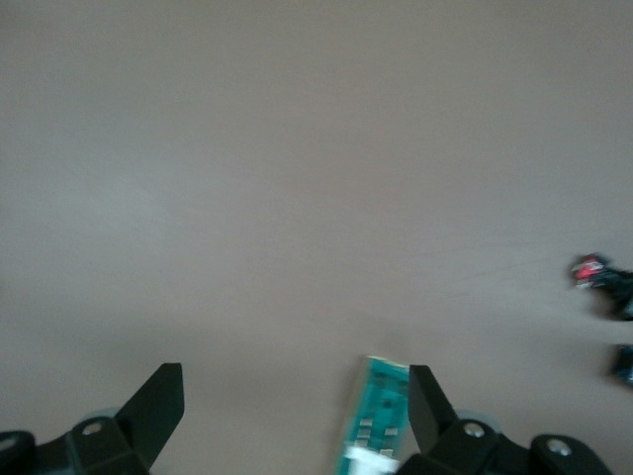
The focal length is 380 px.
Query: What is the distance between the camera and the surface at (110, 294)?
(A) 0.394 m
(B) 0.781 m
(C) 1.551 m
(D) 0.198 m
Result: A
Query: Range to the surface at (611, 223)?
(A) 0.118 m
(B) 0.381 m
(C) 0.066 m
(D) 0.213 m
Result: B
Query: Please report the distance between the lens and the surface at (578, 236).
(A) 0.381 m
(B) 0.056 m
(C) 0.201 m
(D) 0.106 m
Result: A
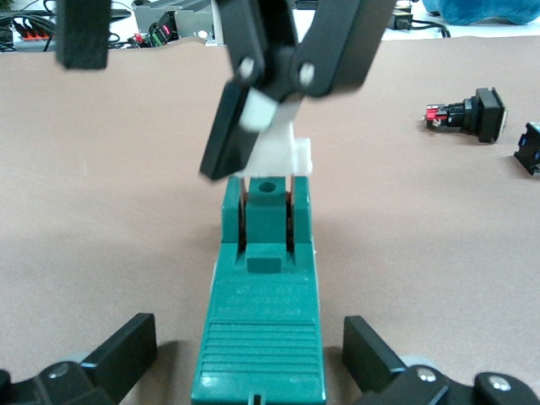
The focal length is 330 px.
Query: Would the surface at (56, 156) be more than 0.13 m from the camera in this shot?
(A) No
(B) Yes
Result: B
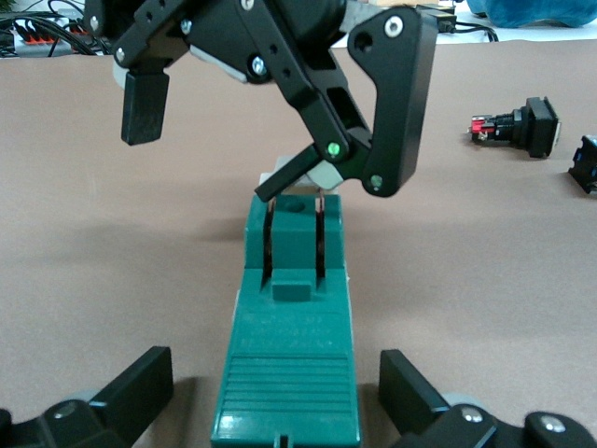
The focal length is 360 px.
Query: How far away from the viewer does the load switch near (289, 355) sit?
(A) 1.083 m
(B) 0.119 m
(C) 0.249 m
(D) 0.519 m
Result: B
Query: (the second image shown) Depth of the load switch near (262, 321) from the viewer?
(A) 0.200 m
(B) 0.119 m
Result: B
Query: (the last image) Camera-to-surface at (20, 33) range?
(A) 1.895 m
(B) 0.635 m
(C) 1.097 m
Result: B
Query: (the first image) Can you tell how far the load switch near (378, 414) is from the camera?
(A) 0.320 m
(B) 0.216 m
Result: A
